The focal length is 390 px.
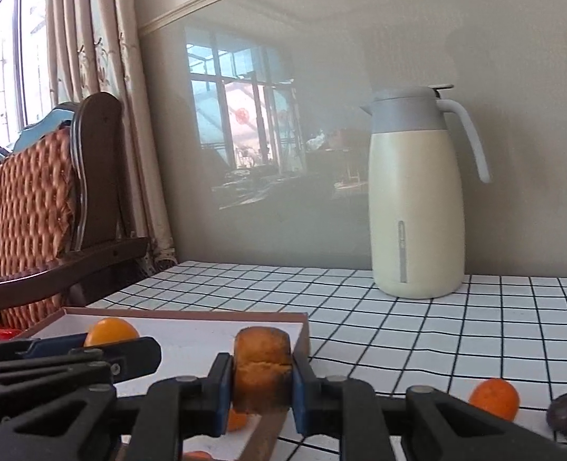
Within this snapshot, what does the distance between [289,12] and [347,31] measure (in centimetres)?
11.7

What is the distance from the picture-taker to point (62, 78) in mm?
855

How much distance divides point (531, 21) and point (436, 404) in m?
0.613

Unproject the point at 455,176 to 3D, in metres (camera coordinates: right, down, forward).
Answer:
(0.223, -0.074, 0.474)

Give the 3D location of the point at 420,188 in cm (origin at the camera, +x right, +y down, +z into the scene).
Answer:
(16.8, -5.4, 46.5)

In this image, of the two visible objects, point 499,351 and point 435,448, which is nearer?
point 435,448

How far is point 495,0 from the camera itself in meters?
0.463

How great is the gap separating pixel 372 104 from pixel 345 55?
0.546ft

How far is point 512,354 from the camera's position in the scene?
0.324 metres

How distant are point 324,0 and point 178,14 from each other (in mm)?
341

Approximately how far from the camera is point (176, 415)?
73mm

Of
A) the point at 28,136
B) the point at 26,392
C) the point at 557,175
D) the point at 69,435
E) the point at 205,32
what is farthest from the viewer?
the point at 28,136

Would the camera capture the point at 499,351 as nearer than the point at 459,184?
Yes

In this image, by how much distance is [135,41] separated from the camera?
2.542 ft

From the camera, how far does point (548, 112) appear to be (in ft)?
1.526

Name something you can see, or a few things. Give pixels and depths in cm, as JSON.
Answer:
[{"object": "checked table", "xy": [535, 333], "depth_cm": 35.2}, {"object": "brownish squashed fruit", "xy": [261, 378], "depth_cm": 12.0}]

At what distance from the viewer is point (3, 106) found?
5.463ft

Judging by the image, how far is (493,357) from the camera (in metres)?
0.329
